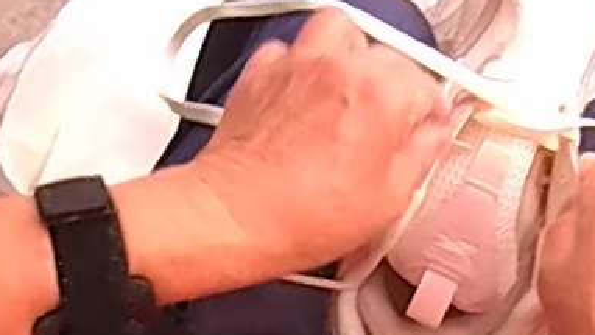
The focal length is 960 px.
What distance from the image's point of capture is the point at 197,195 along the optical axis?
326mm

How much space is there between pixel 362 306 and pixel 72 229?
18.9 centimetres

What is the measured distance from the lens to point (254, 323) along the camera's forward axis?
16.96 inches

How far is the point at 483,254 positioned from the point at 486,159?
4.2 centimetres

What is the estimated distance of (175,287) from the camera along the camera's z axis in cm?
31.8

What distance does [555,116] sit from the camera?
41.5cm

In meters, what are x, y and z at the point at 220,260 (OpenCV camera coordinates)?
(-0.024, 0.030, 0.321)

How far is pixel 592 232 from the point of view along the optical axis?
35.9cm

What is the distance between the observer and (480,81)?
0.416 meters

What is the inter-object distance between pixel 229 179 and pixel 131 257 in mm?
43

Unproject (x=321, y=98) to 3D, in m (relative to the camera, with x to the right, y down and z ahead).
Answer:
(0.009, -0.025, 0.347)

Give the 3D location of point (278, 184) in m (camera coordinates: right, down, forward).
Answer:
(-0.006, 0.006, 0.330)

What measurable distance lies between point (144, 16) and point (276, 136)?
0.385 metres

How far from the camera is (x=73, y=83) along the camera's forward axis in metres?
0.664

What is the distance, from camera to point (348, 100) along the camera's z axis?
0.343m

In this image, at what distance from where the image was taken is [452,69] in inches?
16.31
